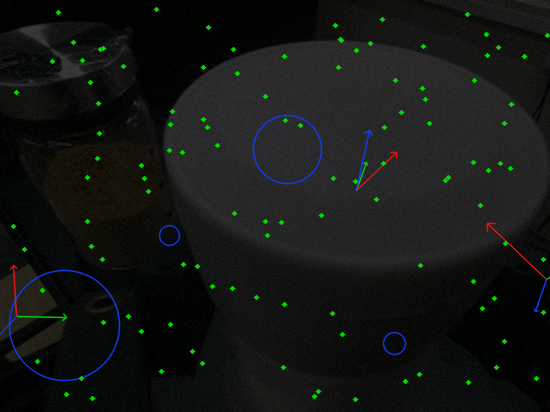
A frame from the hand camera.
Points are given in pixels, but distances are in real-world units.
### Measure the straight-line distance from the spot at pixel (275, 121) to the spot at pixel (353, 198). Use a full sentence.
The distance from the spot at pixel (275, 121) to the spot at pixel (353, 198) is 2.0 cm.

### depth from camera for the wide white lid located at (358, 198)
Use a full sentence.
The camera is separated from the wide white lid located at (358, 198) by 5.2 cm.

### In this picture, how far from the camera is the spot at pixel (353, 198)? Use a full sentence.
The distance from the camera to the spot at pixel (353, 198) comes out to 5.2 cm.

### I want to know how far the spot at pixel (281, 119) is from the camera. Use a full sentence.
Seen from the camera, the spot at pixel (281, 119) lies at a depth of 6.3 cm.

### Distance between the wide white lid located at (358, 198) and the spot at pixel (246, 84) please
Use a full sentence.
The distance separating the wide white lid located at (358, 198) and the spot at pixel (246, 84) is roughly 3.3 cm.

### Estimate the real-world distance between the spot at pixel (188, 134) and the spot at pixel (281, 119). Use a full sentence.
A string stretched from the spot at pixel (188, 134) to the spot at pixel (281, 119) would measure 1.6 cm.

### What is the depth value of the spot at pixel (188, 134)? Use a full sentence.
Seen from the camera, the spot at pixel (188, 134) lies at a depth of 6.2 cm.

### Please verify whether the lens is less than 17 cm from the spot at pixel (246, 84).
yep

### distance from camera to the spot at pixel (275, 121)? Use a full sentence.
The picture puts the spot at pixel (275, 121) at a depth of 6.3 cm.

